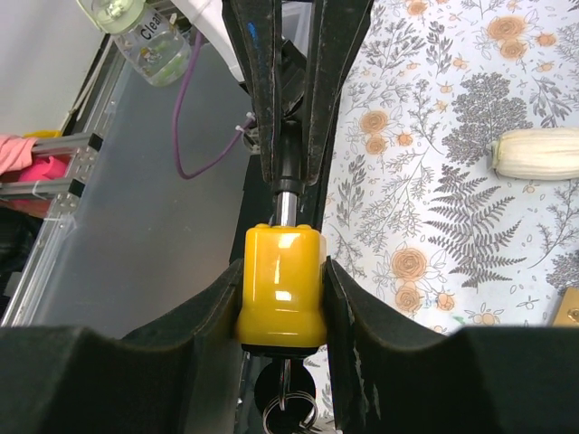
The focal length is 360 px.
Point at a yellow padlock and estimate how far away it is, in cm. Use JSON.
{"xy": [280, 316], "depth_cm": 10.0}
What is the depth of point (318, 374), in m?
0.407
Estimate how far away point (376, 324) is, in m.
0.081
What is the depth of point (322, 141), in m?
0.118
